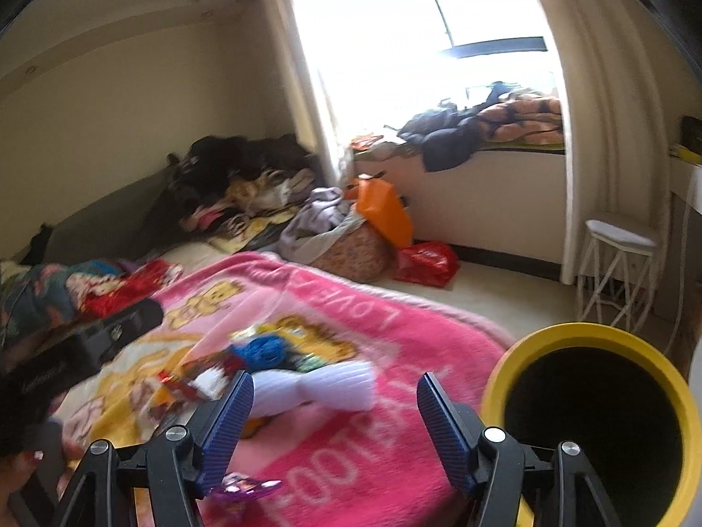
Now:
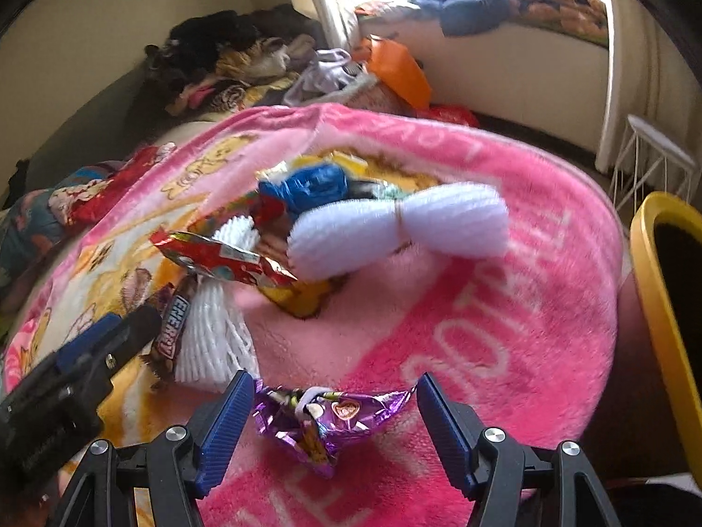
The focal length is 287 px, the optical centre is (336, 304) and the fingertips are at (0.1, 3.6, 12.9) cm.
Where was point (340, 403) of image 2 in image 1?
[246, 482]
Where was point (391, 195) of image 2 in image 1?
[310, 364]
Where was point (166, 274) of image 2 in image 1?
[163, 396]
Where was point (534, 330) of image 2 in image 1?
[383, 458]
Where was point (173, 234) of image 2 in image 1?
[170, 375]
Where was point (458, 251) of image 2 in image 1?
[340, 407]
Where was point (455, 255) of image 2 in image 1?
[338, 409]
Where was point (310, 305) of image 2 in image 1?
[249, 431]
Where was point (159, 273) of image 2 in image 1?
[159, 393]
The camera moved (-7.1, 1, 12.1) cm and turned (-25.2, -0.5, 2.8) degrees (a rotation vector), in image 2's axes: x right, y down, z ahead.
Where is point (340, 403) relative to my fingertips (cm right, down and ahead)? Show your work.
Match in image 1: (246, 482)
Lens distortion: too large to triangulate
Depth by eye ≈ 12.1 cm
Right of the camera ≈ 0.2 cm
Down from the camera ≈ 4.4 cm
From the fingertips = (right, down, depth) - fingertips = (0.2, 4.4, 12.1) - (0.1, 3.6, 12.9) = (0.1, 0.8, -0.8) cm
Between the fingers? yes
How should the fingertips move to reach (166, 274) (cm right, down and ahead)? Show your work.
Match in image 1: (163, 396)
Lens distortion: too large to triangulate
Depth by eye ≈ 23.3 cm
Right of the camera ≈ -15.9 cm
Down from the camera ≈ -2.8 cm
From the fingertips = (right, down, depth) - fingertips = (-15.9, -2.8, 23.3) - (0.1, 3.6, 12.9) = (-16.0, -6.4, 10.4) cm
Between the fingers? no
